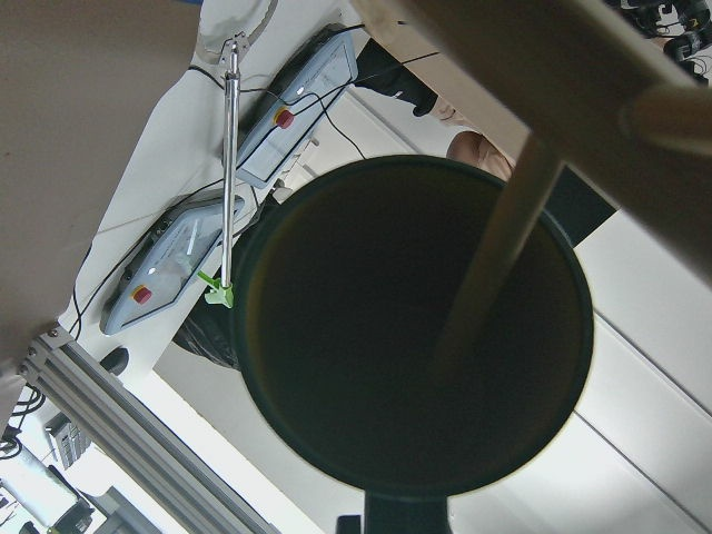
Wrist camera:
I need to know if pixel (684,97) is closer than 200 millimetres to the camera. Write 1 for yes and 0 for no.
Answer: 1
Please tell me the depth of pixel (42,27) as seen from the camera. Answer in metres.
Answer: about 0.271 metres
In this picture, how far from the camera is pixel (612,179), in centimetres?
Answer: about 9.7 centimetres
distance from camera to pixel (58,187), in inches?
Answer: about 15.0 inches
